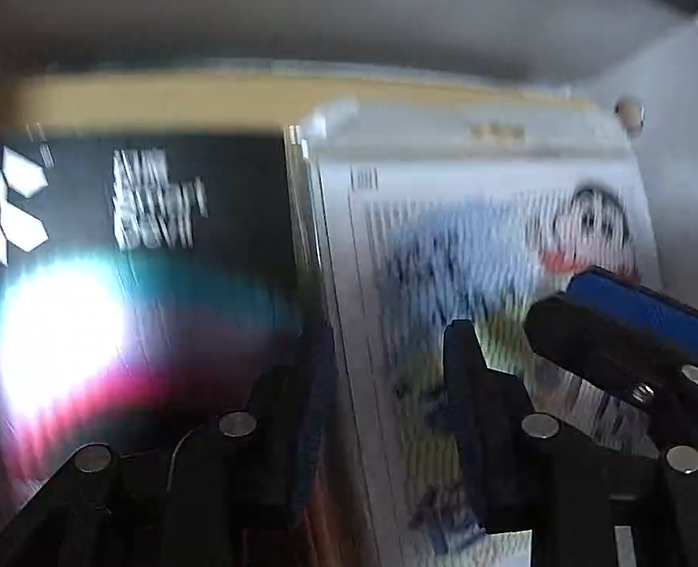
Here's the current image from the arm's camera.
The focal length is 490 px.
Can you tell me whether the point at (507, 211) or the black packet at (119, 262) is closer to the camera? Tell me briefly. -> The black packet at (119, 262) is nearer.
How far into the scene is the point at (394, 199), counting from the camera? In inches, please. Tell me briefly. -> It's about 5.7 in away.
Between the point at (249, 371) and the black packet at (119, 262), how far is it? In inches, please. Tell me briefly. -> Best guess: 1.7 in.
From where this photo was taken, how far away is the point at (249, 371)? In inches, please. Tell me briefly. -> Around 4.9 in.
